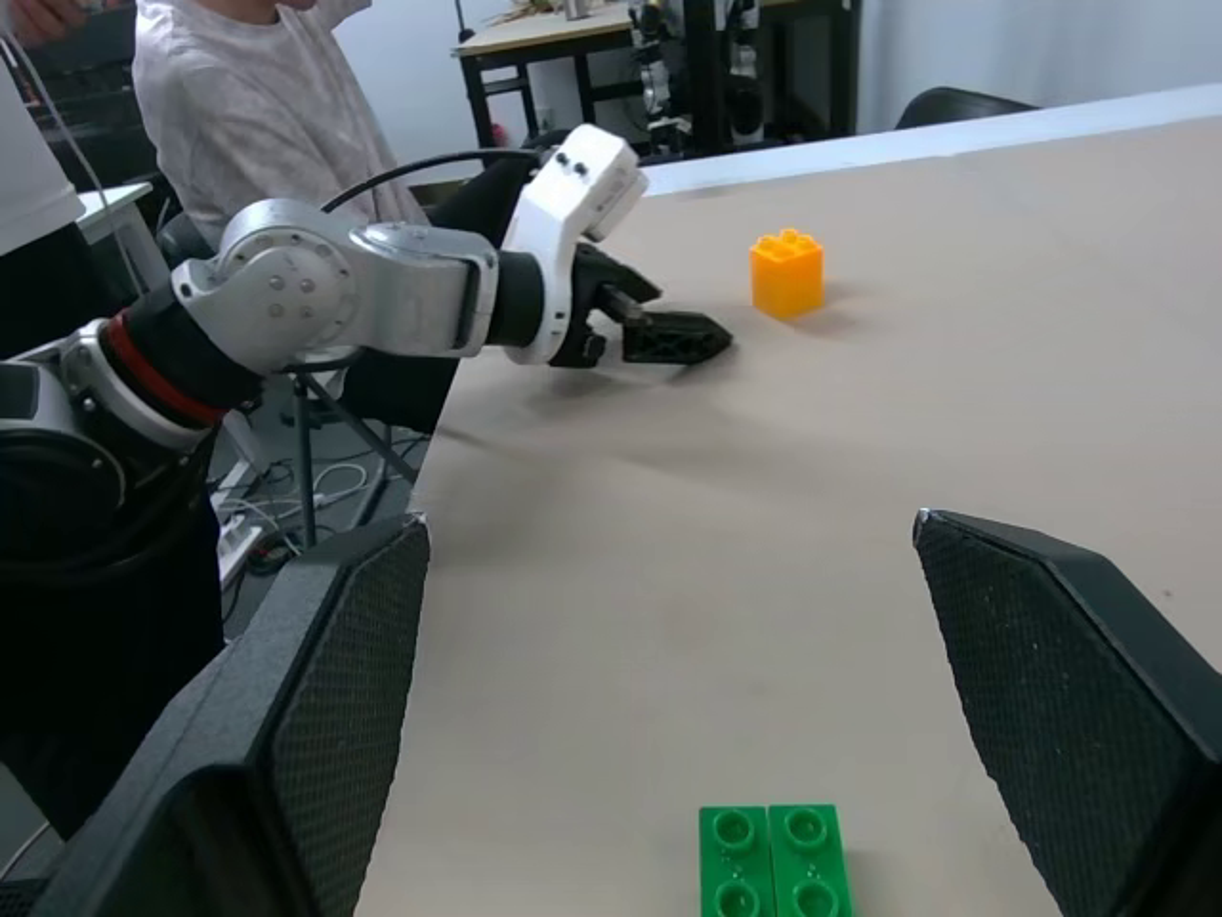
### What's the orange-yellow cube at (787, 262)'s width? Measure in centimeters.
Approximately 4.4 cm.

